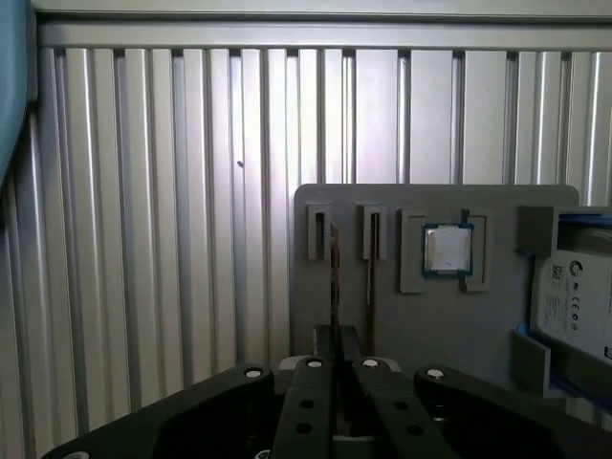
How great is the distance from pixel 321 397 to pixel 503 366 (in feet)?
0.791

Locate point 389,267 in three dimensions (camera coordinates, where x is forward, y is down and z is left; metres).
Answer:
(0.266, 0.023, -0.058)

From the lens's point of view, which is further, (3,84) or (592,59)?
(592,59)

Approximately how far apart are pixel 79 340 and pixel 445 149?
0.299 metres

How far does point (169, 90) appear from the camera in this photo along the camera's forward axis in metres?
0.261

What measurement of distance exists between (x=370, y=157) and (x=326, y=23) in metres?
0.099

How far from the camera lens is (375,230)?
244 mm

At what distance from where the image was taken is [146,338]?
0.275 meters

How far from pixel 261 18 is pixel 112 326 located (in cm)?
24.4

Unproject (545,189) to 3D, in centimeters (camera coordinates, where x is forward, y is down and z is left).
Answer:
(26.8, -3.2, -17.1)

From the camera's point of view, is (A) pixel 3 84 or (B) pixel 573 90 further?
(B) pixel 573 90

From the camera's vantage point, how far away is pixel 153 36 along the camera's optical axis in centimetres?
25.7

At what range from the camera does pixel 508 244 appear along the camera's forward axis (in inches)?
10.59

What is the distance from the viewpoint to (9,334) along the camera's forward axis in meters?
0.271

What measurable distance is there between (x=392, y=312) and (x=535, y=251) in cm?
10.3

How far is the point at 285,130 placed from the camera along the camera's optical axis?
26.6 centimetres

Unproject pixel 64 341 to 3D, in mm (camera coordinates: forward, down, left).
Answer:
(273, 79, 177)

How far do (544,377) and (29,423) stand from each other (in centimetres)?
36.6

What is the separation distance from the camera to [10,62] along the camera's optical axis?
22.6 cm

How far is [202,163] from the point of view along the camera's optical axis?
0.871 ft
